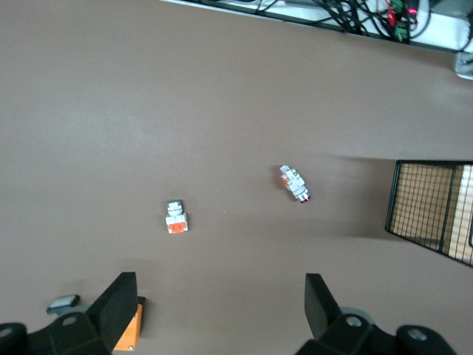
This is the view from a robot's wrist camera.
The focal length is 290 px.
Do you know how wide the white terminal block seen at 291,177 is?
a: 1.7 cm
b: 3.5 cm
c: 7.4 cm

b

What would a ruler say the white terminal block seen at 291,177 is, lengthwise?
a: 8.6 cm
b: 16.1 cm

a

